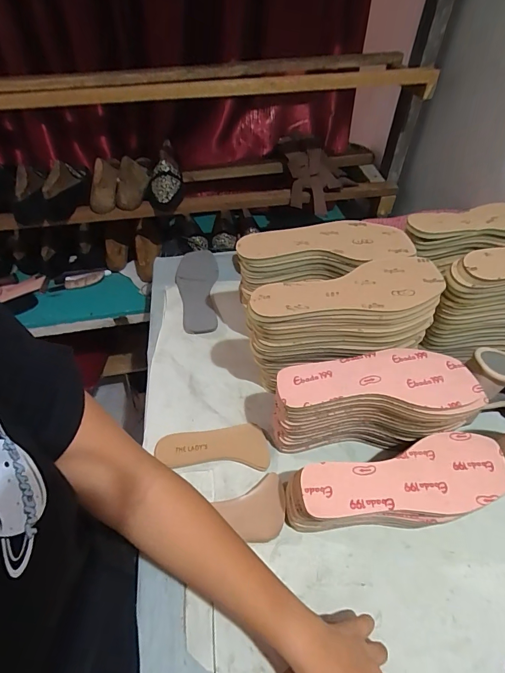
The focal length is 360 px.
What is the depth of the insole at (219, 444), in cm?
51.7
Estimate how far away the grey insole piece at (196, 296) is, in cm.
74.1
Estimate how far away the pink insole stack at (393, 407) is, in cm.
48.1
